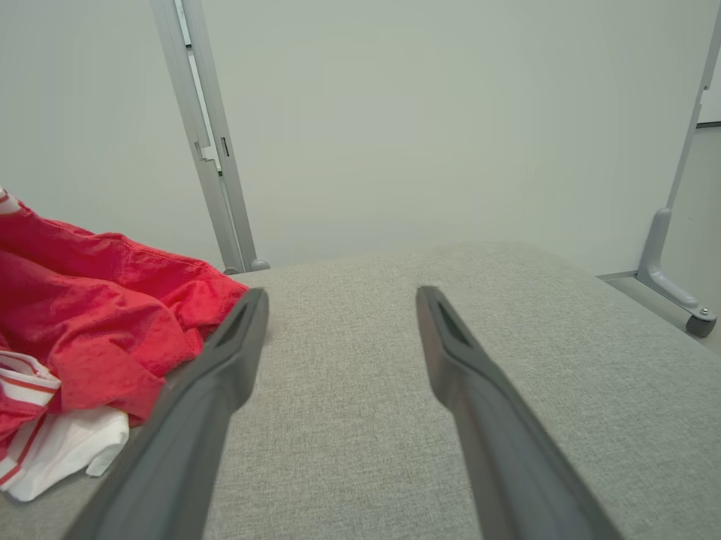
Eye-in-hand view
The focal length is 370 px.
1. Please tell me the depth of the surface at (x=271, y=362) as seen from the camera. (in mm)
Approx. 302 millimetres.
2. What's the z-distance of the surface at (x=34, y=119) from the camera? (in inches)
Approx. 21.1 inches.
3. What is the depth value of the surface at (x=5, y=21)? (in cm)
Approx. 46.8 centimetres.
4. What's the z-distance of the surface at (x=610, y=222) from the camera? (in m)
Approx. 0.844 metres.
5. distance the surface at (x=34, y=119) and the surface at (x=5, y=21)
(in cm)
Approx. 14.0 centimetres.
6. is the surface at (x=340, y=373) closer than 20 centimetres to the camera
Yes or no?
No.
